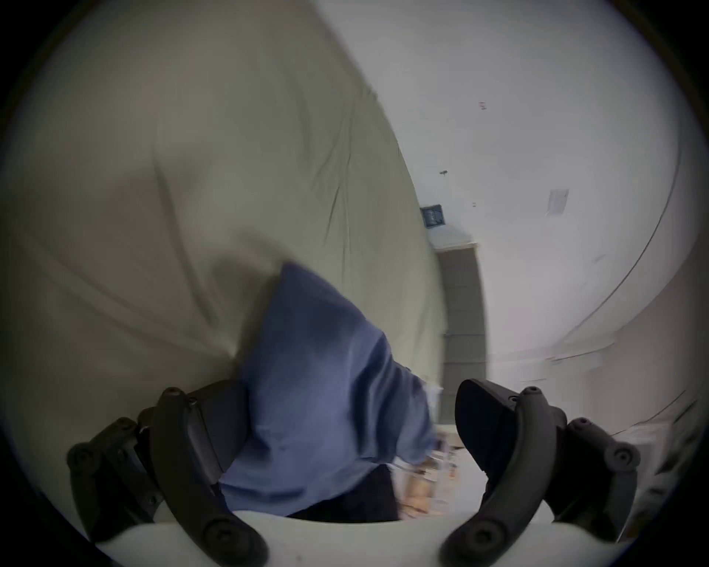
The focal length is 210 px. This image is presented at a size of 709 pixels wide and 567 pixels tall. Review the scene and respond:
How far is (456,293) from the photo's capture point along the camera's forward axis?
117.5cm

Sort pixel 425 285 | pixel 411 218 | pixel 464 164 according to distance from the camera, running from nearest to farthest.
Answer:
pixel 411 218 < pixel 425 285 < pixel 464 164

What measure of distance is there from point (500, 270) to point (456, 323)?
0.891m

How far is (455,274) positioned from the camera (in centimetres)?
124.0

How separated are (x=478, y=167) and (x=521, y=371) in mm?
4273

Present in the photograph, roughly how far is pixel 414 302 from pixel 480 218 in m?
1.049

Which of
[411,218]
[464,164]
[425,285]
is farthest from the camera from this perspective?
[464,164]

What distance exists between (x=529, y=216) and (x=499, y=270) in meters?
0.589

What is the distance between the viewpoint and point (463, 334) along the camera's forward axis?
1033mm

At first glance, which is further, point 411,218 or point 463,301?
point 463,301

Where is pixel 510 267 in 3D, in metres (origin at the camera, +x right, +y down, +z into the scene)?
(1.327, -0.145, 1.474)

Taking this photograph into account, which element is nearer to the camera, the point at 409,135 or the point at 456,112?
the point at 456,112

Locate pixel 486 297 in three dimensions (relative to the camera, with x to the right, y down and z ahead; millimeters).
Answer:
(1300, 131, 1810)

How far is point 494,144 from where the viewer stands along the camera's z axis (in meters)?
0.749

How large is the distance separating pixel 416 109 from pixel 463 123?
240mm

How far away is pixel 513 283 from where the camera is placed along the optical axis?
1.607 m

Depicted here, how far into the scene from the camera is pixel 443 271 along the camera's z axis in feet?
4.198

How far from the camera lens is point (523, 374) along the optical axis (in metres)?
3.079

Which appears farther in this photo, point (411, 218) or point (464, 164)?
point (464, 164)

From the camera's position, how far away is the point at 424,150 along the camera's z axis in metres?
0.891

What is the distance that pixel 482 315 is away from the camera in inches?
41.58

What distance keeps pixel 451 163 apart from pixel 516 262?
3.518 feet

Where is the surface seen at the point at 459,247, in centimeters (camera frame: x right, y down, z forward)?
(73.5, -25.7, 134.2)
